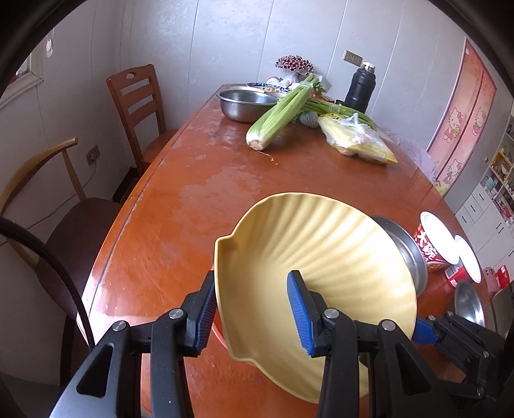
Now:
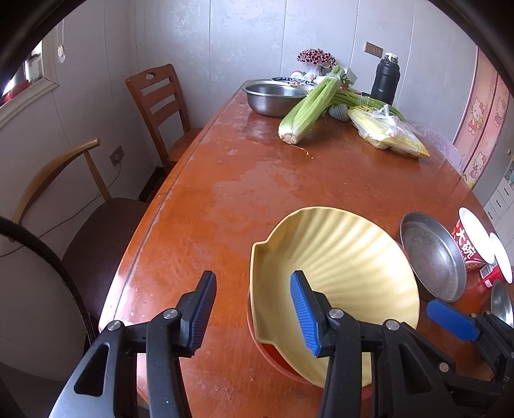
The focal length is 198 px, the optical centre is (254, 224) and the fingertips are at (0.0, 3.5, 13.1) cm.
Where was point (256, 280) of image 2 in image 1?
[221, 277]
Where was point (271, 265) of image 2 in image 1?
[240, 262]
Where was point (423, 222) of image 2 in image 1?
[383, 225]
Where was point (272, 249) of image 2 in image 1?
[240, 244]
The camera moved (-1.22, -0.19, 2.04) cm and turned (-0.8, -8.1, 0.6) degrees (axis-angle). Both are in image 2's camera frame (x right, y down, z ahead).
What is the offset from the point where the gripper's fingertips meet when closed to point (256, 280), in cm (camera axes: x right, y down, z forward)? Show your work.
Same point in image 1: (221, 277)
Lens distortion: too large to triangulate
Estimated depth ~ 13.6 cm
Right of the camera ~ 0.1 cm
Down from the camera ~ 4.0 cm
Offset = (right, down, depth) - fingertips = (0.1, 4.0, 13.6) - (0.0, 3.5, 13.1) = (0.1, 0.5, 0.5) cm
If I closed now, would that point be between the fingertips? yes
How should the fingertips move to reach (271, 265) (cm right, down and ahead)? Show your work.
Same point in image 1: (240, 262)
Lens distortion: too large to triangulate
Estimated depth ~ 15.4 cm
Right of the camera = (x - centre x) * depth / focal length = (271 - 254) * 15.4 / 198 = 1.3 cm
Down from the camera = (y - centre y) * depth / focal length = (265 - 224) * 15.4 / 198 = 3.2 cm
Offset = (right, down, depth) - fingertips = (1.3, 3.2, 15.4) - (0.0, 3.5, 13.1) = (1.3, -0.3, 2.3) cm
If I closed now, would that point be between the fingertips? no
